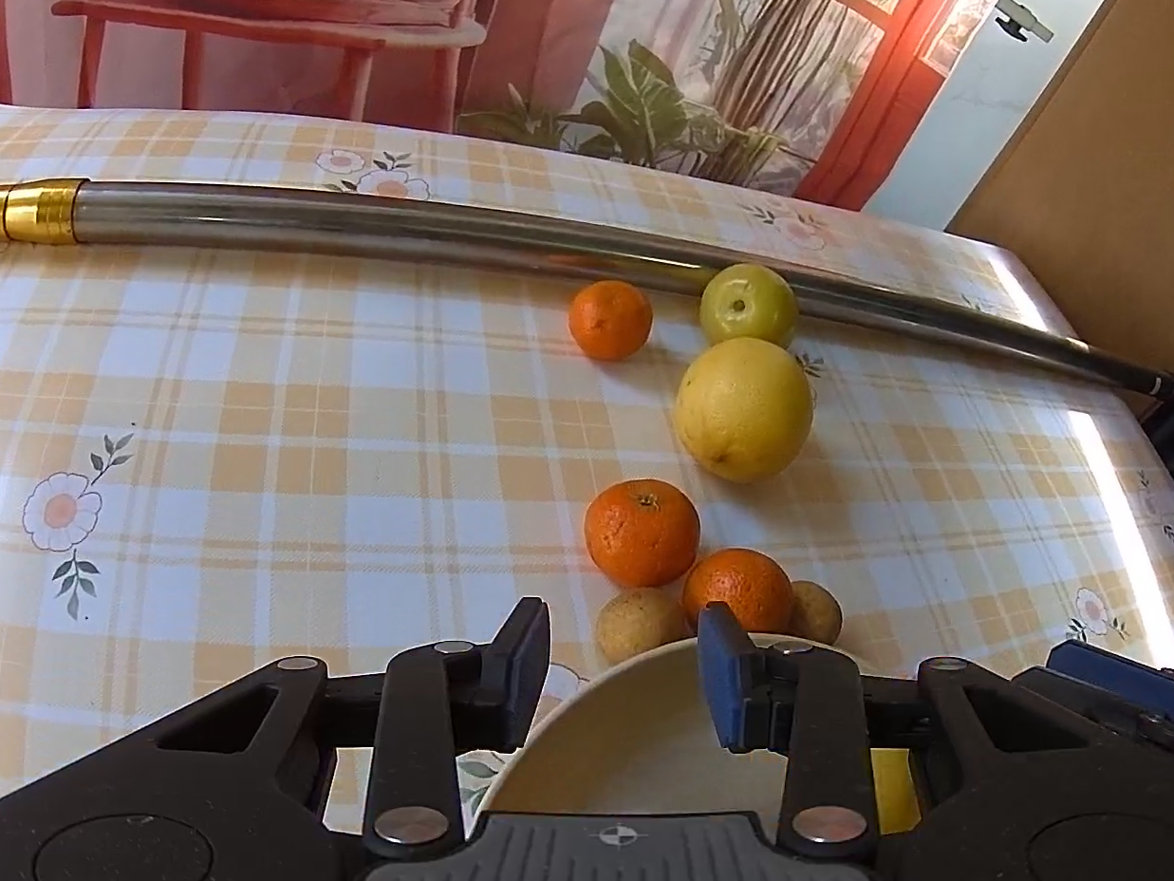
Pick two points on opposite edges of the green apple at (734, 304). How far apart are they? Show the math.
True size ≈ 4.6 cm
Edges: (700, 303), (797, 307)
Size in the image = √((797 − 700)² + (307 − 303)²) = 97 px
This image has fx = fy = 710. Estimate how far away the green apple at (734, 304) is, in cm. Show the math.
Distance = focal length × true size / size in the image = 710 × 4.6 / 97 = 33.7 cm
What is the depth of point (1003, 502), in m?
0.354
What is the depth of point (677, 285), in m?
0.345
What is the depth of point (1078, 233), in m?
0.594
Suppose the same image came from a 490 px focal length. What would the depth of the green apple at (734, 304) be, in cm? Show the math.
Distance = focal length × true size / size in the image = 490 × 4.6 / 97 = 23.2 cm
